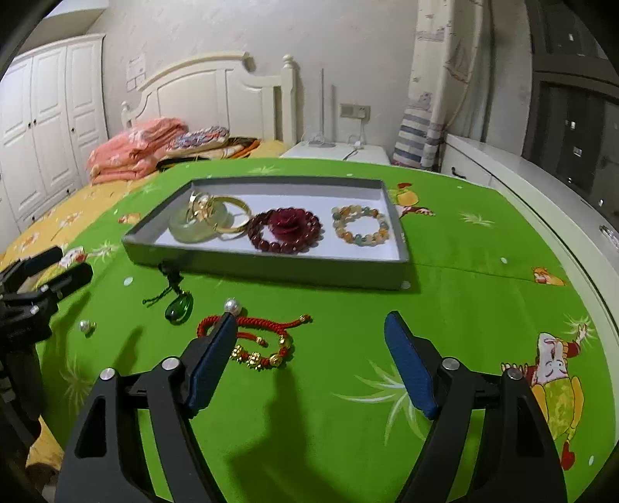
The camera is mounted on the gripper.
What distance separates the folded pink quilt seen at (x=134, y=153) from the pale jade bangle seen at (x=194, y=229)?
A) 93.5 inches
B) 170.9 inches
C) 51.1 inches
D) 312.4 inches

C)

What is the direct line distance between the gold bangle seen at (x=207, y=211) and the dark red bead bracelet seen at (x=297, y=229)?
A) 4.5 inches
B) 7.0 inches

A)

